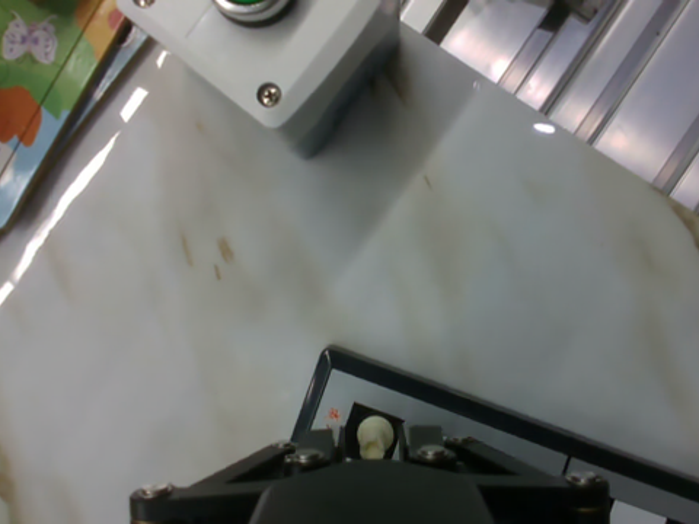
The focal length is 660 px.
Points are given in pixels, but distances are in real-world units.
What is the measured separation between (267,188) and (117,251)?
0.236ft

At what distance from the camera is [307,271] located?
0.29 m

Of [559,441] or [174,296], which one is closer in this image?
[559,441]

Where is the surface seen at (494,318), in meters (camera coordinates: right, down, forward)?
(0.063, 0.024, 0.284)

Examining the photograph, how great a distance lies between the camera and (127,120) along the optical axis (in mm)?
295

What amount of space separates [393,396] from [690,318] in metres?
0.13

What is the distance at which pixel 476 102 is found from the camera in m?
0.28

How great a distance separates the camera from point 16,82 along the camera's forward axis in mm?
286

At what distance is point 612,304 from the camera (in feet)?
0.92

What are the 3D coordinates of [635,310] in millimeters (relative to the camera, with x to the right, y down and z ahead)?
(124, 21, 280)

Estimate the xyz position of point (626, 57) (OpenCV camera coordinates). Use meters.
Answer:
(0.121, -0.089, 0.281)

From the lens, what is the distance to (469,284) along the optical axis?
0.28 metres

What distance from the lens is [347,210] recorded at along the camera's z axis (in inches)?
11.36

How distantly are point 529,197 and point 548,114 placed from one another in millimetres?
37

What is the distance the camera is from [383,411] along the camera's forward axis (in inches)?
10.75

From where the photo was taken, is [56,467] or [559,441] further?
[56,467]

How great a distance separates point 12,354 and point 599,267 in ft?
0.86

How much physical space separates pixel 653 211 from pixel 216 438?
215 millimetres

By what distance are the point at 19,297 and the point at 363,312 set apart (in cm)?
15.2

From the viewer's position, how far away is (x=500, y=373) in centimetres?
28.4
